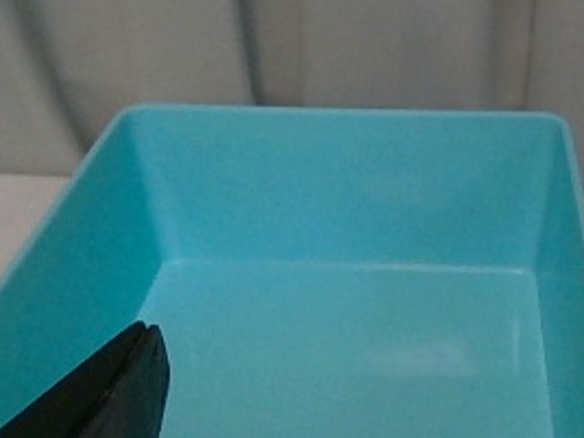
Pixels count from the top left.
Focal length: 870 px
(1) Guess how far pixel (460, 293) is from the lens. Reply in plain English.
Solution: Measured from the camera, pixel (460, 293) is 0.491 meters away.
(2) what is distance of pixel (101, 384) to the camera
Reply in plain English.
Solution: The depth of pixel (101, 384) is 0.091 meters.
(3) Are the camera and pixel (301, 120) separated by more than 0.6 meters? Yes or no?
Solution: no
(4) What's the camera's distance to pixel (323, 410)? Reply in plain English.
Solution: From the lens, pixel (323, 410) is about 0.432 meters away.
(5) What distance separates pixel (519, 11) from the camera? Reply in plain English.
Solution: Judging by eye, pixel (519, 11) is 0.494 meters from the camera.
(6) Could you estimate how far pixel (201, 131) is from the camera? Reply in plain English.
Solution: The distance from the camera to pixel (201, 131) is 0.483 meters.
